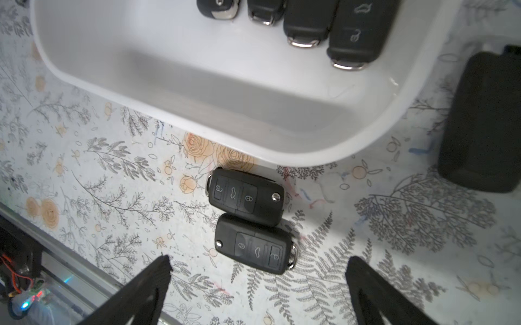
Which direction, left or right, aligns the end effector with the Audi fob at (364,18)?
Right.

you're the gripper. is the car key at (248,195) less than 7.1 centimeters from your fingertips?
Yes.

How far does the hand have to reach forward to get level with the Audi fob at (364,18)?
7.0 centimeters.

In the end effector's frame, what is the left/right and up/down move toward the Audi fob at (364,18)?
Right: 6.2 centimeters, then up: 11.1 centimeters.

